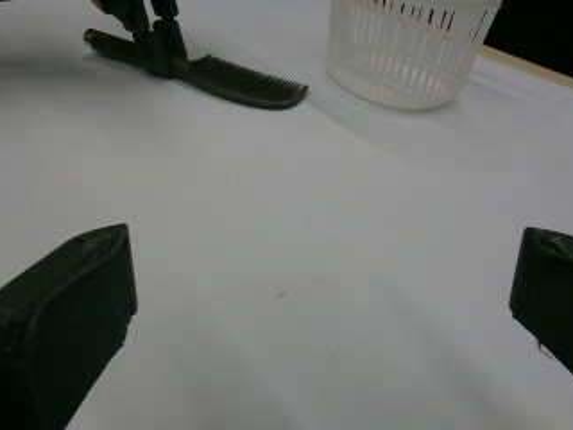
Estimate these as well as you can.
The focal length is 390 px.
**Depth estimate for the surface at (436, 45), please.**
Approx. 29.1 centimetres.

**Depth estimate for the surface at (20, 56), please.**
Approx. 36.9 centimetres.

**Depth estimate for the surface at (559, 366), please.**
Approx. 16.7 centimetres.

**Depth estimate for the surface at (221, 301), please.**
Approx. 18.4 centimetres.

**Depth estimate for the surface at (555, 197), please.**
Approx. 25.4 centimetres.

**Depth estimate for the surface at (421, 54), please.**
Approx. 29.6 centimetres.

